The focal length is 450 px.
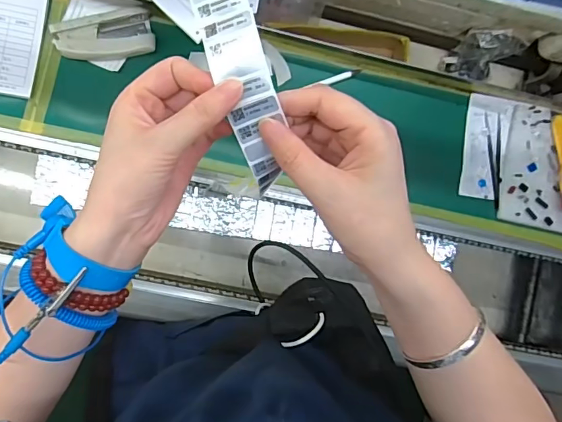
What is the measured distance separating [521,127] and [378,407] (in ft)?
1.531

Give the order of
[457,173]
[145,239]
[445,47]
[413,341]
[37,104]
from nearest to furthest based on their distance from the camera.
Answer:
[145,239] < [413,341] < [37,104] < [457,173] < [445,47]

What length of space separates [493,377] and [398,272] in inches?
4.24

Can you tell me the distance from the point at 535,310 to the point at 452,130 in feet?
1.186

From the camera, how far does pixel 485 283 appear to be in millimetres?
805

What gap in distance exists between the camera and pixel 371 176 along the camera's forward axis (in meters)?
0.255

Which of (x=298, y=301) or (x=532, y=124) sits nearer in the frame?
(x=298, y=301)

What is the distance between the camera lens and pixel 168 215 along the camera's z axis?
10.45 inches

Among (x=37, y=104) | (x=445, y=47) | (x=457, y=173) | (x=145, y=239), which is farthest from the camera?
(x=445, y=47)

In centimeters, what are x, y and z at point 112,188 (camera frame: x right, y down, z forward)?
(-9.2, -1.2, 23.3)

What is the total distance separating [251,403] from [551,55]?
2.244ft

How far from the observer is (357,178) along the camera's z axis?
10.08 inches

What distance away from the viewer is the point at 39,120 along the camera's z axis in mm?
500

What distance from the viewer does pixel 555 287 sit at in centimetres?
82.1

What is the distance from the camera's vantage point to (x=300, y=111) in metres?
0.262

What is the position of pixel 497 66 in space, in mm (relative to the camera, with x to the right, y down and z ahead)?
(347, -242, 827)

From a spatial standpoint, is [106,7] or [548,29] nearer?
[106,7]

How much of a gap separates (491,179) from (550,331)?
12.78 inches

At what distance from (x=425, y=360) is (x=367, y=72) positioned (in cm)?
41.3

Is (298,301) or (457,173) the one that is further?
(457,173)

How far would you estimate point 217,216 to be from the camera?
67.5 cm

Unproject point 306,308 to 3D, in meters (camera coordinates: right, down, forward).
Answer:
(0.022, 0.103, 0.499)

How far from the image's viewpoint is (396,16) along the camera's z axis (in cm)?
69.1
